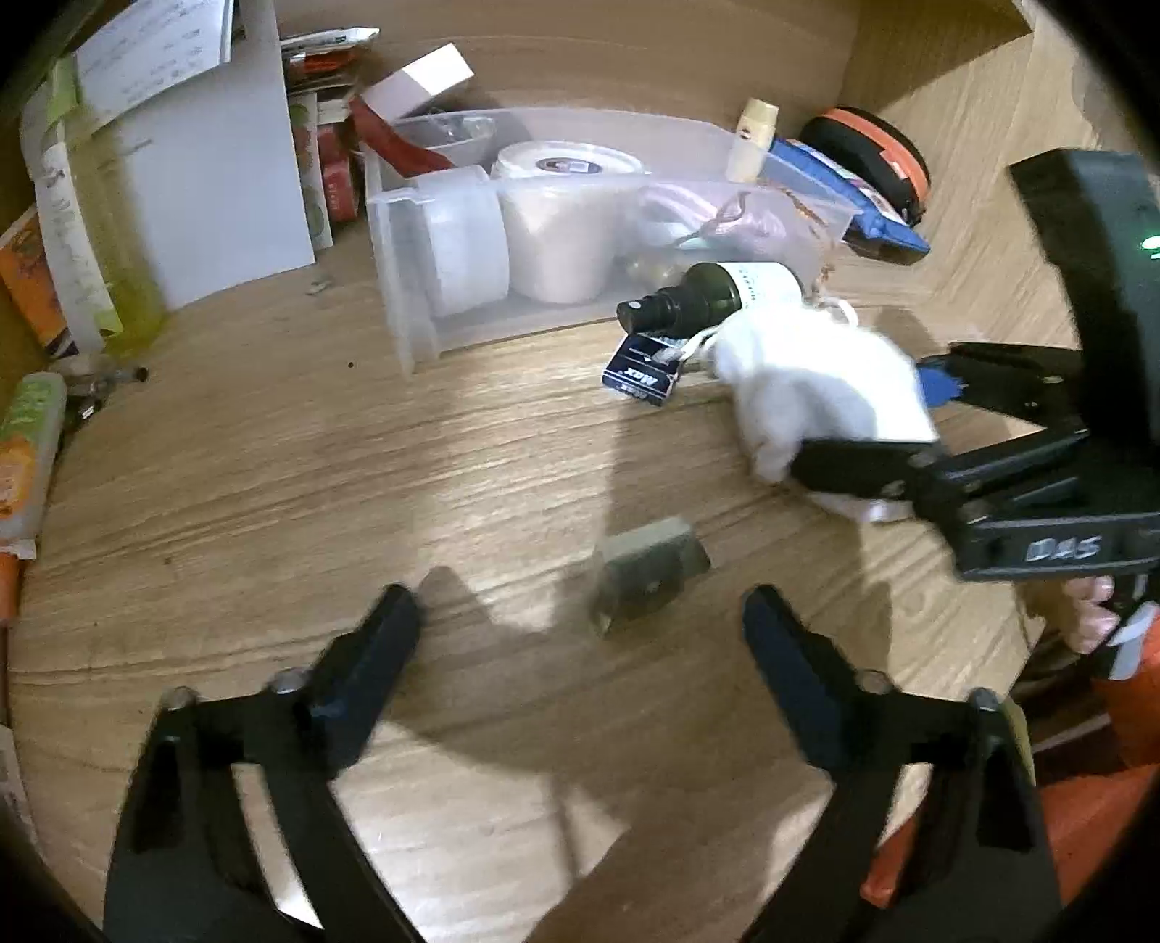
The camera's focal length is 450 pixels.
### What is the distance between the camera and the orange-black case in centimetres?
27.4 cm from the camera.

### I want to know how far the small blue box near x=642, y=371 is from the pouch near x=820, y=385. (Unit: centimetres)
Around 7.1 cm.

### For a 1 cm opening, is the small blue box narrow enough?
nope

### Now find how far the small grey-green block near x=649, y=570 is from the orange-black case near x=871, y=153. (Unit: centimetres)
It's about 45.2 cm.

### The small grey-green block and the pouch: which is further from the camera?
The farther one is the pouch.

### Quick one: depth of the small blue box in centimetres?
Around 17.4 cm.

